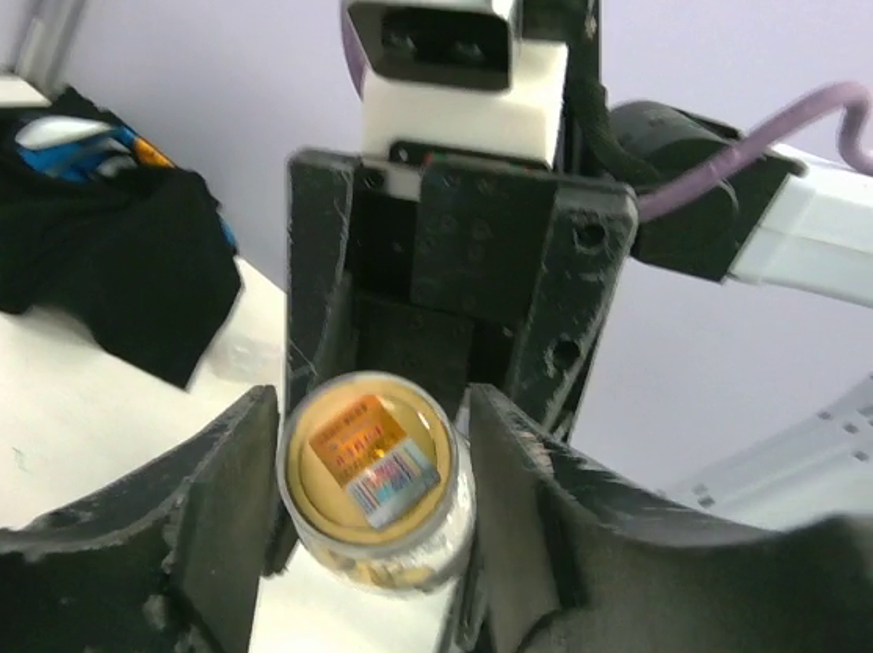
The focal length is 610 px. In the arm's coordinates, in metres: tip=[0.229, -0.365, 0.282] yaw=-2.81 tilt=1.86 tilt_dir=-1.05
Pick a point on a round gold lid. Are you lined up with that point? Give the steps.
Round gold lid: at (369, 414)
Spot straight below the gripper: below the picture
Gap right in the picture ≈ -0.004 m
Gap up in the picture ≈ -0.015 m, after correcting for the viewing angle (in raw pixels, the point is above the landing spot)
Picture right, in the arm's axes = (cos(yaw), sin(yaw)) = (cos(-2.81), sin(-2.81)) = (-0.946, -0.326)
Picture up, in the arm's axes = (-sin(yaw), cos(yaw)) = (0.326, -0.946)
Move = gap right * picture right + gap up * picture up = -0.004 * (-0.946, -0.326) + (-0.015) * (0.326, -0.946) = (-0.001, 0.015) m
New position = tip + move = (0.229, -0.365) + (-0.001, 0.015) = (0.228, -0.350) m
Distance to move = sqrt((-0.001)^2 + 0.015^2) = 0.015 m
Lined up (within 0.02 m)? 0.015 < 0.02, so yes
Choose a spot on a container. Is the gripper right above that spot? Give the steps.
Container: at (376, 484)
Spot straight below the gripper: below the picture
Gap right in the picture ≈ 0.003 m
Gap up in the picture ≈ -0.026 m, after correcting for the viewing angle (in raw pixels, the point is above the landing spot)
Picture right, in the arm's axes = (cos(yaw), sin(yaw)) = (cos(-2.81), sin(-2.81)) = (-0.946, -0.326)
Picture up, in the arm's axes = (-sin(yaw), cos(yaw)) = (0.326, -0.946)
Move = gap right * picture right + gap up * picture up = 0.003 * (-0.946, -0.326) + (-0.026) * (0.326, -0.946) = (-0.011, 0.024) m
New position = tip + move = (0.229, -0.365) + (-0.011, 0.024) = (0.218, -0.341) m
Distance to move = sqrt((-0.011)^2 + 0.024^2) = 0.026 m
Lined up (within 0.02 m)? 0.026 >= 0.02, so no
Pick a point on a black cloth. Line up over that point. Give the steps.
Black cloth: at (129, 252)
Spot straight below the gripper: below the picture
Gap right in the picture ≈ -0.108 m
Gap up in the picture ≈ 0.326 m
Picture right, in the arm's axes = (cos(yaw), sin(yaw)) = (cos(-2.81), sin(-2.81)) = (-0.946, -0.326)
Picture up, in the arm's axes = (-sin(yaw), cos(yaw)) = (0.326, -0.946)
Move = gap right * picture right + gap up * picture up = -0.108 * (-0.946, -0.326) + 0.326 * (0.326, -0.946) = (0.208, -0.273) m
New position = tip + move = (0.229, -0.365) + (0.208, -0.273) = (0.437, -0.638) m
Distance to move = sqrt(0.208^2 + (-0.273)^2) = 0.343 m
Already lined up (within 0.02 m)? 0.343 >= 0.02, so no
